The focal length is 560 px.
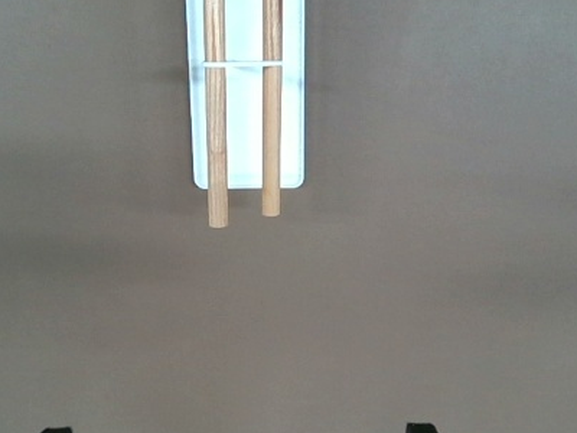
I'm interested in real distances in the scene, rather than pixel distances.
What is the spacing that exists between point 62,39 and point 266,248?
272 mm

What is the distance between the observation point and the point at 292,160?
0.530m

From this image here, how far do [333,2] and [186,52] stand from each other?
0.462ft

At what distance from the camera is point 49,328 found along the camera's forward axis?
0.576 m

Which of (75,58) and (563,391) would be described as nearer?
(75,58)

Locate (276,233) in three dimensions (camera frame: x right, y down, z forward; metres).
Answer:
(-0.013, 0.017, 0.561)

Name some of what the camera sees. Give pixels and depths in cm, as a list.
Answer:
- rack (244, 124): 49.7 cm

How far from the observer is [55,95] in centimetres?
51.6

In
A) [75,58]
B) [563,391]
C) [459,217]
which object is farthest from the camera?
[563,391]

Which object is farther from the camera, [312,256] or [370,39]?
[312,256]

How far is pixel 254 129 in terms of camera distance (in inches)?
19.66

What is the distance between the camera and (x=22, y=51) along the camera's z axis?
0.504 m

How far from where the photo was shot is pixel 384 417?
624 millimetres

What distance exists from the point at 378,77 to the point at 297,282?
0.217 m

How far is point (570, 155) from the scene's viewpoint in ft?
1.818

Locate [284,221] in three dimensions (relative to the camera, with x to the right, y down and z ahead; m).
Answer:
(-0.004, 0.005, 0.558)

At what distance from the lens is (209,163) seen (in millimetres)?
409

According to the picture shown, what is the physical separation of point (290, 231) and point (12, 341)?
31.5cm
